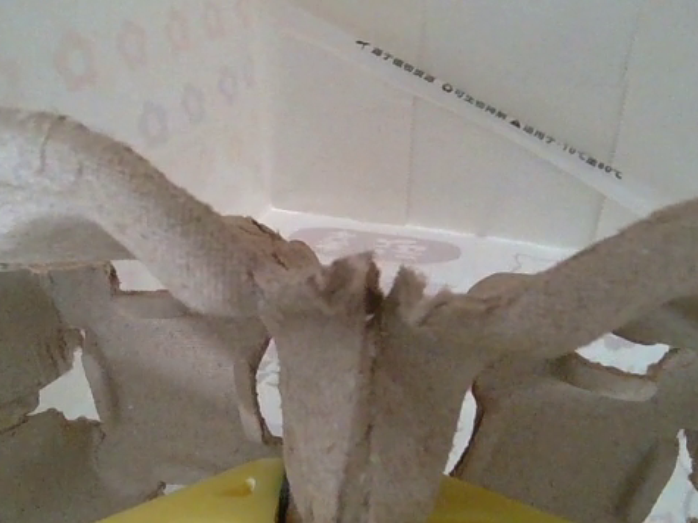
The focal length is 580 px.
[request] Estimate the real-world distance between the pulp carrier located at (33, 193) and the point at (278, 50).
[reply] 21.3 cm.
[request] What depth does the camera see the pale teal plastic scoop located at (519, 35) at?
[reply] No pale teal plastic scoop in view.
